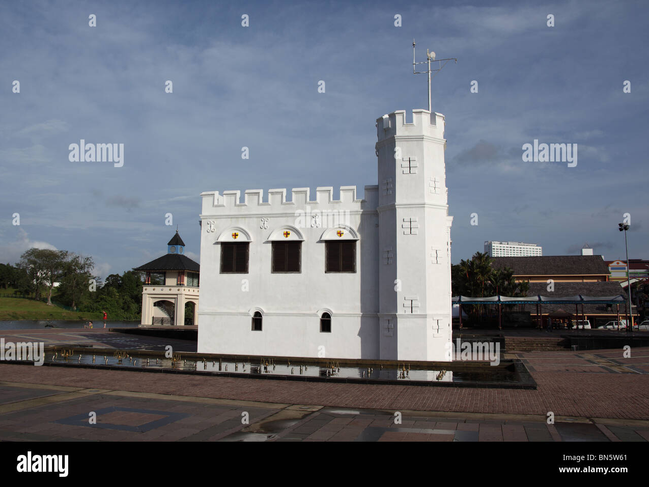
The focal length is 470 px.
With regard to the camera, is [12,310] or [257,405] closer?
[257,405]

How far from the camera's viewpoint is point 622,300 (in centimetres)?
3288

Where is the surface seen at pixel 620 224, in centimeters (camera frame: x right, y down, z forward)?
(2952, -190, 4727)

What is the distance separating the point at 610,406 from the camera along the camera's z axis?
10.7 meters

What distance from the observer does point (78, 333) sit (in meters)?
35.4

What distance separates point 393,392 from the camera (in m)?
12.8

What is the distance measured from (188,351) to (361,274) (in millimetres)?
10449

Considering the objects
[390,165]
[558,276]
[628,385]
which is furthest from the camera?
[558,276]

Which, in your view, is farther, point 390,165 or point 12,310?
point 12,310

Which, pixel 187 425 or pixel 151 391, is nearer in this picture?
pixel 187 425

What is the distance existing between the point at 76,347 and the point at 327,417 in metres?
17.9

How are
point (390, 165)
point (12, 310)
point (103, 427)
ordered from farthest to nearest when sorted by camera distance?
point (12, 310) > point (390, 165) > point (103, 427)

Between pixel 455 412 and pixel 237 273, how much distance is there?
13.9 metres

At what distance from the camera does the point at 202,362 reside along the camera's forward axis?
19210 mm

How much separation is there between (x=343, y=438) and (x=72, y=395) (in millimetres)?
8243

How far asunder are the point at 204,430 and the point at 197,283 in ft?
143

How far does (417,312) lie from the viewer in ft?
61.3

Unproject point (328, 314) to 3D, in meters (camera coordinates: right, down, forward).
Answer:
(0.16, 3.10, 20.81)

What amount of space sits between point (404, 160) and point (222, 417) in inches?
516

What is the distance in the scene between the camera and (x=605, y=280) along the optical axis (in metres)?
61.2

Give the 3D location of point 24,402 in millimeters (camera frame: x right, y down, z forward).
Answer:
(-7241, 3835, 11363)

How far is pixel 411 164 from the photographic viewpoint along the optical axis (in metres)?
19.5

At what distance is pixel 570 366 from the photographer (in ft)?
60.9
